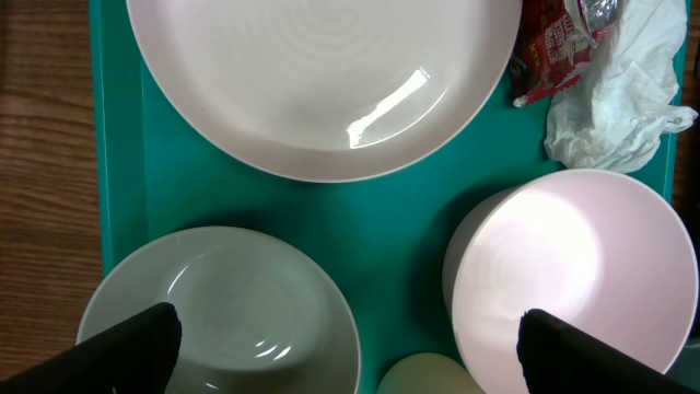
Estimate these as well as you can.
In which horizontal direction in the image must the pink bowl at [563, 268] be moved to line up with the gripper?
left

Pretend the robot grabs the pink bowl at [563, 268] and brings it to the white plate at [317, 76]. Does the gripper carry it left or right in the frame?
left

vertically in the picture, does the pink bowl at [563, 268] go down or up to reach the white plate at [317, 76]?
up

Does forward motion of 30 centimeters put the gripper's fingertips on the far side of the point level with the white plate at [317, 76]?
yes

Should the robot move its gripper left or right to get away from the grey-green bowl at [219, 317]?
right

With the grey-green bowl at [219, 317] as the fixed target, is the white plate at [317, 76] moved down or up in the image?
down

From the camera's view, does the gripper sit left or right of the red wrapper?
left

